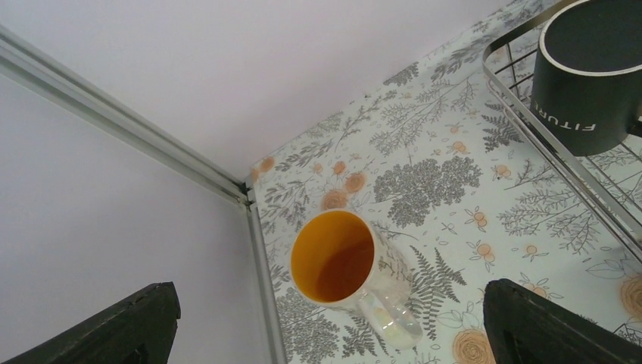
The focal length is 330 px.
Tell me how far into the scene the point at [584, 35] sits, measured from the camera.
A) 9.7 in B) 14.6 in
A
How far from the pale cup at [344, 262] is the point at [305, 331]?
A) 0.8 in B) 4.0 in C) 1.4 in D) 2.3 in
B
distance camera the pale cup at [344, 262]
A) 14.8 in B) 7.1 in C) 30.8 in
A
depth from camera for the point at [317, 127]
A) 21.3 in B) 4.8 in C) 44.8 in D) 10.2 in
A
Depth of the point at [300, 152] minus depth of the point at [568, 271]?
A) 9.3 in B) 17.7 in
A
